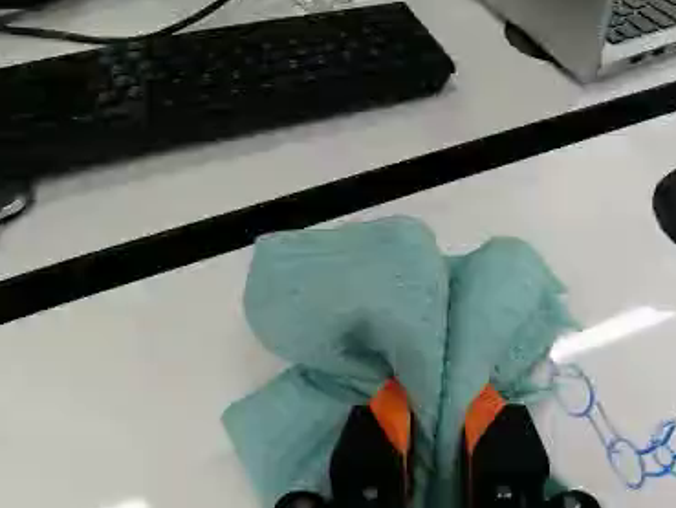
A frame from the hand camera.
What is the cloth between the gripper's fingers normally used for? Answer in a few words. Wiping and cleaning surfaces
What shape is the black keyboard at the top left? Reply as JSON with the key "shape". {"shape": "rectangular"}
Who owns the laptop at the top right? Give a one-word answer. Unknown
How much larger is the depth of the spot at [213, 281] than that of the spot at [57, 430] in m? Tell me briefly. 0.042 meters more distance.
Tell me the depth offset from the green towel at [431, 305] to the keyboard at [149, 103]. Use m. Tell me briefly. Something like 0.189 meters.
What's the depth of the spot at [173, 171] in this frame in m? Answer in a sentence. It's about 0.332 meters away.
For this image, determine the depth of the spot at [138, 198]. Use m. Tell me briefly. Around 0.321 meters.
